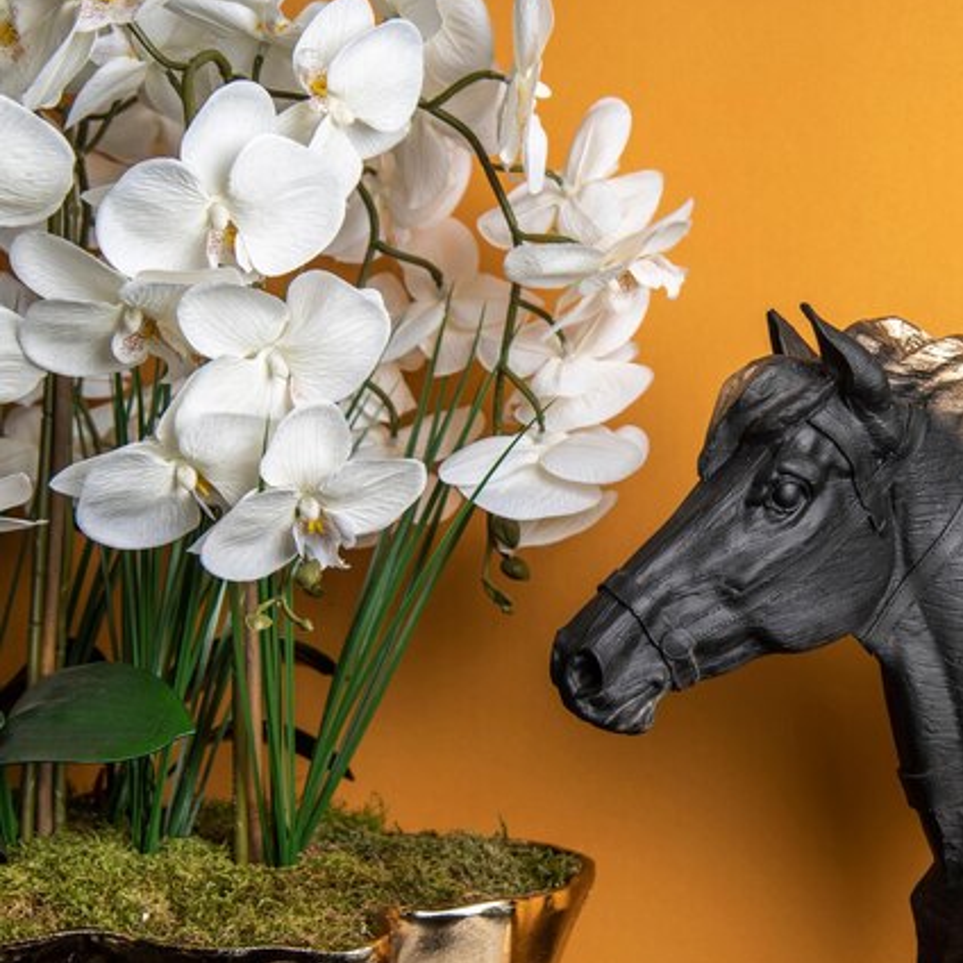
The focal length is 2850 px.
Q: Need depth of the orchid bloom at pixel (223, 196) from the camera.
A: 110.4 cm
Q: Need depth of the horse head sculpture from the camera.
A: 114.9 cm
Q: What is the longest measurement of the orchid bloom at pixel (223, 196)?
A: 9.5 cm
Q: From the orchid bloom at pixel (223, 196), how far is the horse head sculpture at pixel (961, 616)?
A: 33.5 cm
